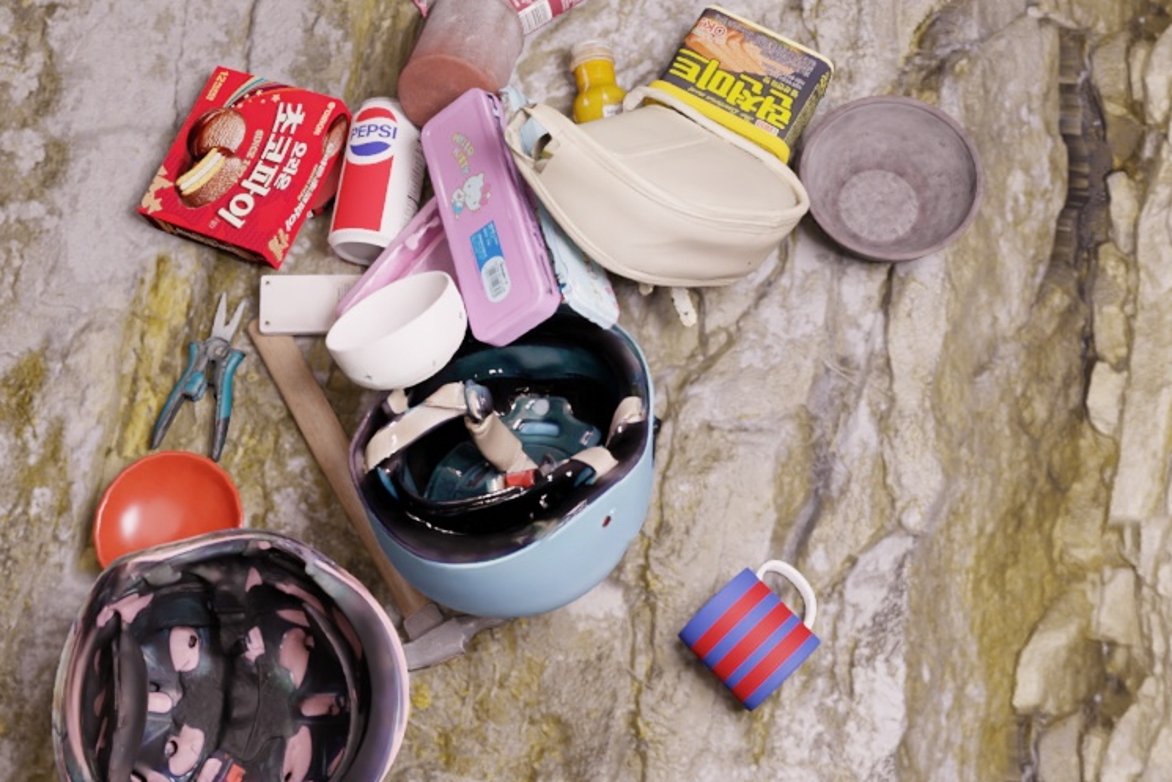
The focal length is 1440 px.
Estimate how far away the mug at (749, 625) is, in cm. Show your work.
Opposite edges: (712, 672), (807, 579)
Actual span ≈ 10.0 cm
Span in pixels = sqrt((807 - 712)^2 + (672 - 579)^2) = 133 px
Distance = focal length * actual span / span in pixels = 1440 * 10.0 / 133 = 108.3 cm
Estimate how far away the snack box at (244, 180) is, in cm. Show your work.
Opposite edges: (281, 83), (221, 250)
Actual span ≈ 15.5 cm
Span in pixels = sqrt((281 - 221)^2 + (250 - 83)^2) = 177 px
Distance = focal length * actual span / span in pixels = 1440 * 15.5 / 177 = 126.1 cm
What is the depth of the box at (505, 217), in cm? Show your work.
Opposite edges: (474, 89), (539, 324)
Actual span ≈ 19.1 cm
Span in pixels = sqrt((539 - 474)^2 + (324 - 89)^2) = 244 px
Distance = focal length * actual span / span in pixels = 1440 * 19.1 / 244 = 112.7 cm
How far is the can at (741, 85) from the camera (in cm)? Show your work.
Opposite edges: (683, 40), (813, 115)
Actual span ≈ 12.8 cm
Span in pixels = sqrt((813 - 683)^2 + (115 - 40)^2) = 150 px
Distance = focal length * actual span / span in pixels = 1440 * 12.8 / 150 = 122.9 cm
